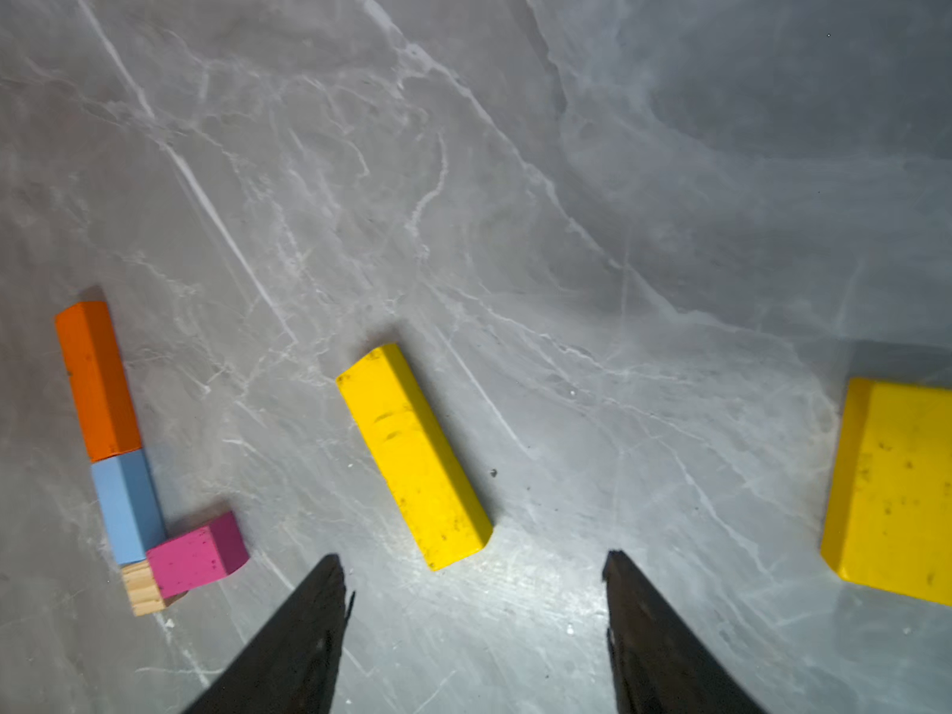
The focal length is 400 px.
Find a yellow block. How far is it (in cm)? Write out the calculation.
Pixel: (414, 457)
Edges: (381, 473), (447, 439)
Size in the image = √((447 − 381)² + (473 − 439)²) = 74 px
Actual size ≈ 3.2 cm
Distance = focal length × actual size / size in the image = 400 × 3.2 / 74 = 17.3 cm
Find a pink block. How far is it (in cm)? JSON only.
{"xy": [192, 561], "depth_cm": 22.3}
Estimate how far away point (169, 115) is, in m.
0.222
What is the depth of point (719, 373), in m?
0.144
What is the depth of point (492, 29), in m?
0.161
